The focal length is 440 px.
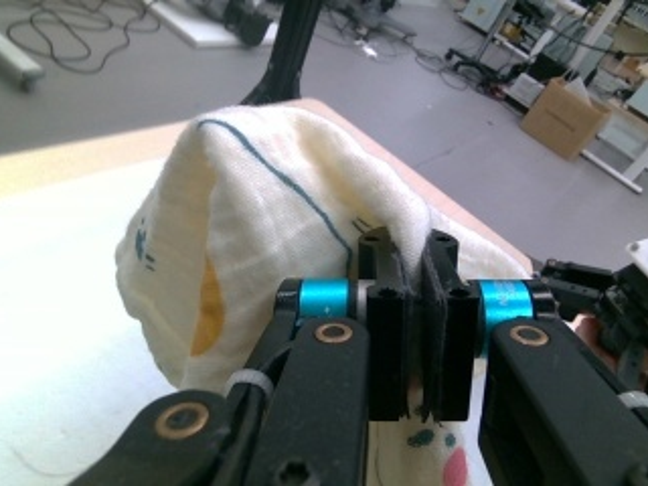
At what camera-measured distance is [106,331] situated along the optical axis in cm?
32.3

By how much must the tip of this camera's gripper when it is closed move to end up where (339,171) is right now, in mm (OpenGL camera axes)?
(-15, 26, -2)

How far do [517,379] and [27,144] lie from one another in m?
1.57

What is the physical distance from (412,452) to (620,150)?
13.326ft

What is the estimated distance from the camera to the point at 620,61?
3.37 m

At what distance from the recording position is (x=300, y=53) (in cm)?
139.9

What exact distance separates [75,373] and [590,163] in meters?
3.37

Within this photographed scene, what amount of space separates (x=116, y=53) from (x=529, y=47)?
3.02m

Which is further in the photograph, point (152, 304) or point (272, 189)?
point (152, 304)

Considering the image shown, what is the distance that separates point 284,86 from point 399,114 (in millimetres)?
1099

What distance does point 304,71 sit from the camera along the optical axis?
2353 millimetres

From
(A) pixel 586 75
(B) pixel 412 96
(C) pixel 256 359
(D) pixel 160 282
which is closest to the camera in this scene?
(C) pixel 256 359

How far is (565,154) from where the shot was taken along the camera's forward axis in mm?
2764

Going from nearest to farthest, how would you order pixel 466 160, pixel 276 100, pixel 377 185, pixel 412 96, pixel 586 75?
pixel 377 185
pixel 276 100
pixel 466 160
pixel 412 96
pixel 586 75

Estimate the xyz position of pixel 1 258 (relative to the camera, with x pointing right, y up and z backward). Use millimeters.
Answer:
(-233, -11, -337)

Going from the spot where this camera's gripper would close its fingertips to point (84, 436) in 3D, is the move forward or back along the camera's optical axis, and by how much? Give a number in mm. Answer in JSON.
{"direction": "forward", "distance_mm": 160}

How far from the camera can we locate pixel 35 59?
64.10 inches

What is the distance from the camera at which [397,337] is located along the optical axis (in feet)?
0.26

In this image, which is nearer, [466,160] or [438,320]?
[438,320]

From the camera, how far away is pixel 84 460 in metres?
0.26

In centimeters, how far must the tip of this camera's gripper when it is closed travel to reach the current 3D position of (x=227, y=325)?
4.6

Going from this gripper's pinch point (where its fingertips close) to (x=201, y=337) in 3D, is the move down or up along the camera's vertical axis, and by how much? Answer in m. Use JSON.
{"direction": "down", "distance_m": 0.018}

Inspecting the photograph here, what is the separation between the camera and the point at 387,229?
0.347 feet

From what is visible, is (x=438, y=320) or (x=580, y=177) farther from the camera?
(x=580, y=177)

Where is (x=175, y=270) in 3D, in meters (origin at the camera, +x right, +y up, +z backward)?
(-0.046, -0.008, -0.140)

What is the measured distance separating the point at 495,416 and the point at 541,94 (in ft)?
10.46

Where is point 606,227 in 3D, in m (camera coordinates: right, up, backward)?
(1.536, 0.083, -2.260)
